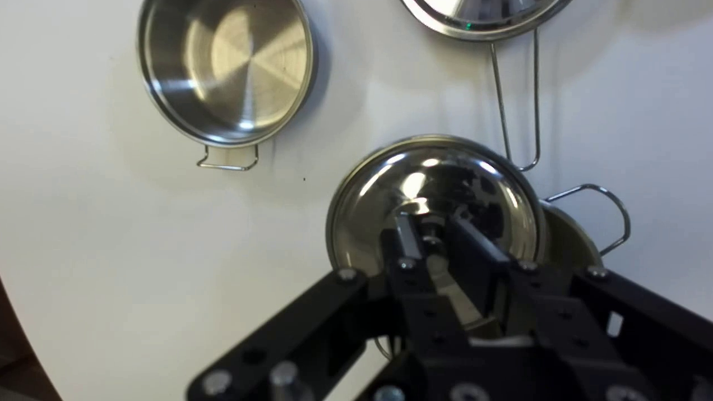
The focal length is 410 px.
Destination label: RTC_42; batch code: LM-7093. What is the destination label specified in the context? RTC_42
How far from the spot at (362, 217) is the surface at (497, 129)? 10.6cm
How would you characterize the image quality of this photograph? Somewhat soft, with bright reflections
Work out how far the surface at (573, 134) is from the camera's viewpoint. 23.0cm
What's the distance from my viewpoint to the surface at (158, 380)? 33.9cm
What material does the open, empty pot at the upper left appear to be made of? Shiny metal, likely stainless steel
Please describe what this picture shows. A black gripper is positioned over a round, shiny piece of cookware on a pale surface, with other cookware with wire handles nearby.
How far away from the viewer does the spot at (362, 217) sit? 18.7cm
